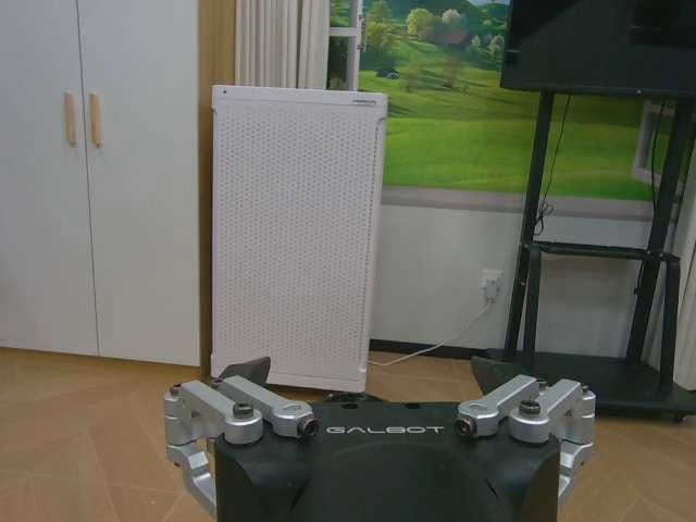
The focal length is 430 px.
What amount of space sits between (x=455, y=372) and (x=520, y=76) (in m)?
1.197

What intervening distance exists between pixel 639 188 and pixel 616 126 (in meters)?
0.280

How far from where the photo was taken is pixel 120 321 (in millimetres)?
1571

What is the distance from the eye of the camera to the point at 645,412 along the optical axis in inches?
63.36

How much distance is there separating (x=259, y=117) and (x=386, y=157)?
64.4 centimetres

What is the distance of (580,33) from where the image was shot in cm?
145.8

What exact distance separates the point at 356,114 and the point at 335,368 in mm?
849

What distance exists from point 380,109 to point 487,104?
0.682m

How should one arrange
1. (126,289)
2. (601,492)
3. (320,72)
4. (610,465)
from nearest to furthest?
(601,492) → (610,465) → (126,289) → (320,72)

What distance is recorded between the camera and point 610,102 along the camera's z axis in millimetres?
1722

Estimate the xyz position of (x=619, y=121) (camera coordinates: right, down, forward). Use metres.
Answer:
(1.098, -0.604, 1.736)

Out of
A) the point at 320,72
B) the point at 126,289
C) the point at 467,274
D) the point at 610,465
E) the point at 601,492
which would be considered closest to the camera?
the point at 601,492

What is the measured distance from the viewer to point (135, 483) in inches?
42.87

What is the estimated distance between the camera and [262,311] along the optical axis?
148.5 cm

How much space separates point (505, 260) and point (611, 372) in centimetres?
62.1

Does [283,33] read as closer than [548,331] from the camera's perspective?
Yes

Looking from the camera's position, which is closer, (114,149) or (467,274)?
(114,149)

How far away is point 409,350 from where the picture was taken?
79.37 inches

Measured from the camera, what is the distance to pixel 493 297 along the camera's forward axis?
6.228 ft

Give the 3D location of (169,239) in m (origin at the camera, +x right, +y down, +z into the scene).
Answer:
(-0.633, -0.101, 1.490)

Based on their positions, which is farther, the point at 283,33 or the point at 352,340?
the point at 283,33

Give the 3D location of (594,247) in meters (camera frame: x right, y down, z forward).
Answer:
(0.965, -0.085, 1.688)

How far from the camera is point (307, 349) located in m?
1.499
